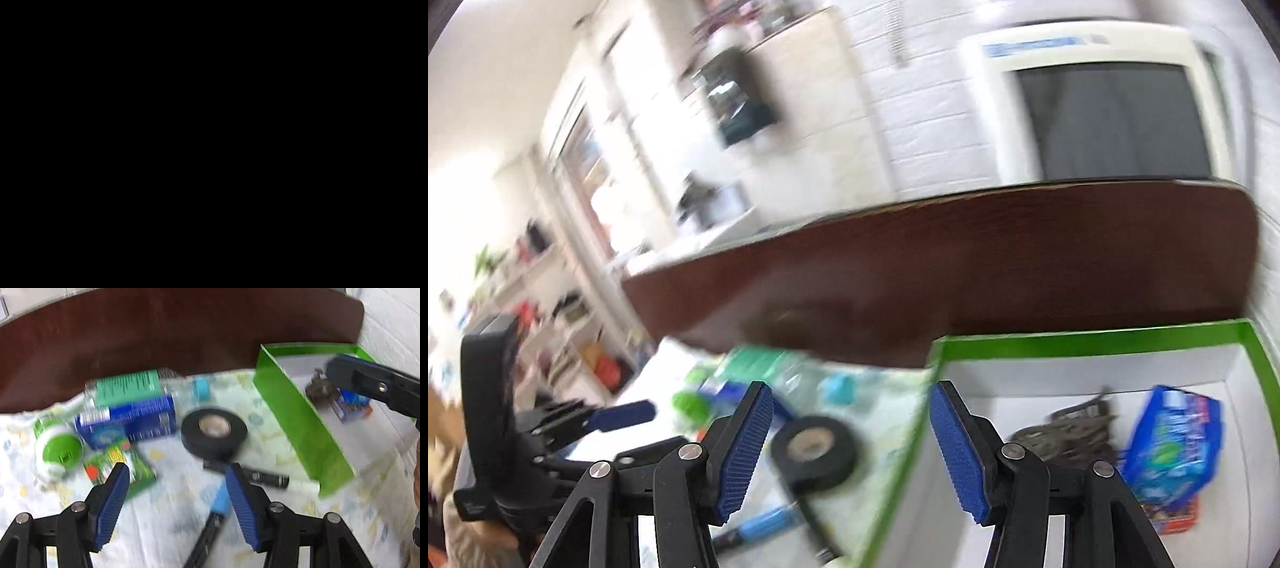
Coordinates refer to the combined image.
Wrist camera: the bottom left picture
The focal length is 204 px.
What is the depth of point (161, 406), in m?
0.206
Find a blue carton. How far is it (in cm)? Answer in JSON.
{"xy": [130, 419], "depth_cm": 20.3}
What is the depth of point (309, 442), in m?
0.193
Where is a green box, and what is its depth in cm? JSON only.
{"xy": [306, 431], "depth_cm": 19.6}
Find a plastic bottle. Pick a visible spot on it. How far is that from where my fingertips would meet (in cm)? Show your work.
Where the fingertips would meet: at (179, 468), depth ≈ 13.1 cm
Plastic bottle: at (146, 386), depth ≈ 22.4 cm
Ahead = object depth − fingertip depth = 22.4 − 13.1 = 9.3 cm
Right of the fingertips ≈ -3.7 cm
Down from the fingertips ≈ -6.7 cm
Total distance = √(ahead² + right² + down²) = √(9.3² + (-3.7)² + (-6.7)²) = 12.0 cm
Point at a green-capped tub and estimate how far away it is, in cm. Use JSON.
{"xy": [58, 452], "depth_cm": 18.5}
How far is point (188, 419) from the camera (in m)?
0.233
